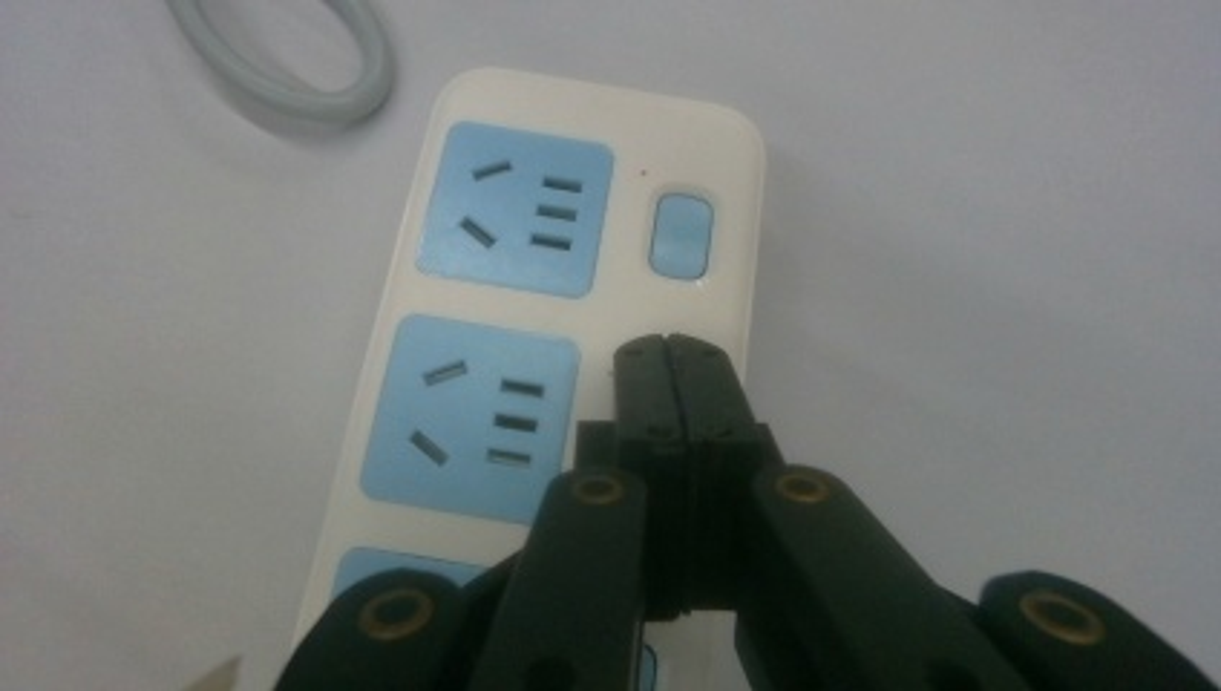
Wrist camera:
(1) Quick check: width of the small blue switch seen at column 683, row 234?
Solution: Approximately 11 millimeters
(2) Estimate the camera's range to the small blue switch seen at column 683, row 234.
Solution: Approximately 125 millimeters
